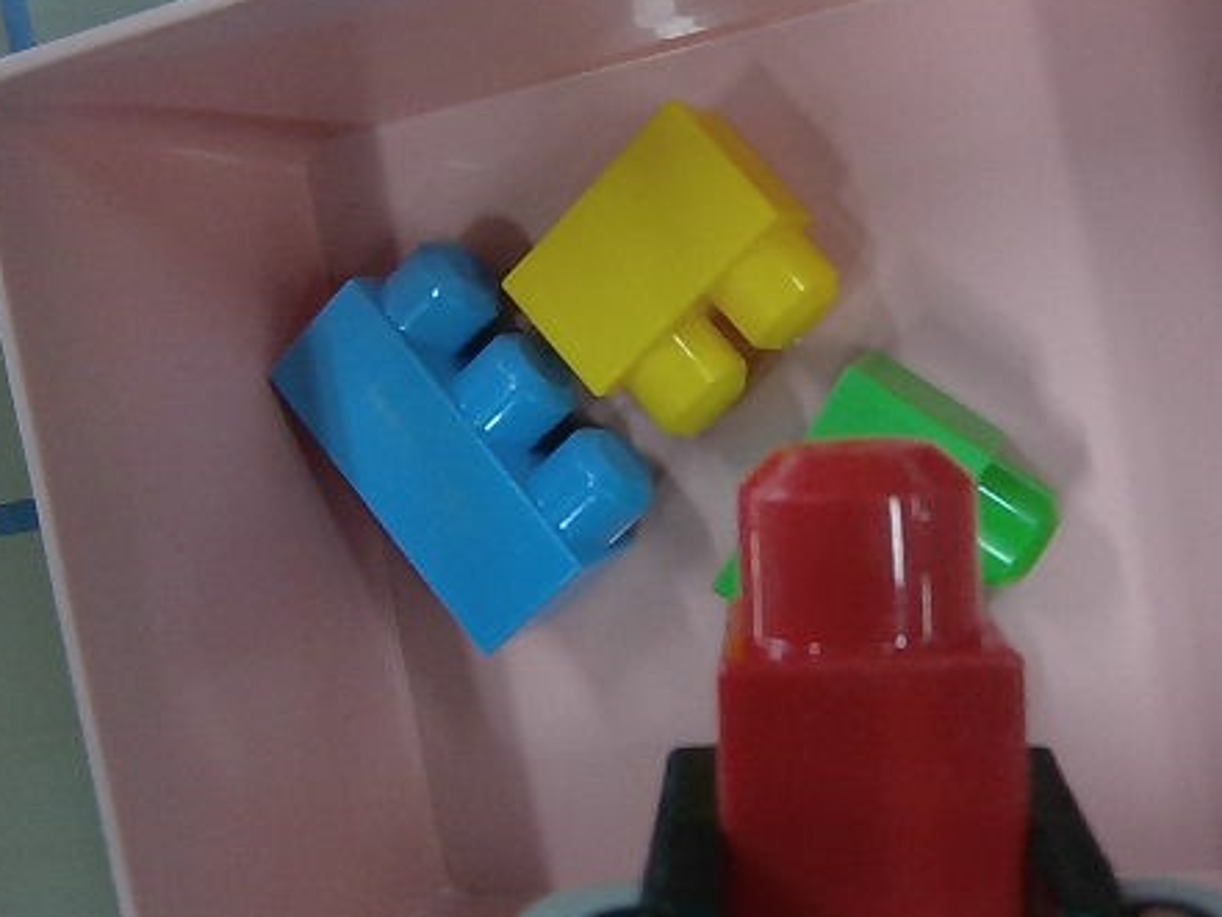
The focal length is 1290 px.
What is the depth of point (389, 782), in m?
0.356
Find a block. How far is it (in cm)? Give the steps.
Position in the image: (441, 414)
Edge pixels: (344, 289), (577, 575)
Size in pixels = sqrt((577 - 344)**2 + (575 - 289)**2) = 369 px
Actual size ~ 9.5 cm
Distance = focal length * actual size / size in pixels = 1290 * 9.5 / 369 = 33.2 cm
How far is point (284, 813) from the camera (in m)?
0.320
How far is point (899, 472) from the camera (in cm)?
13.9
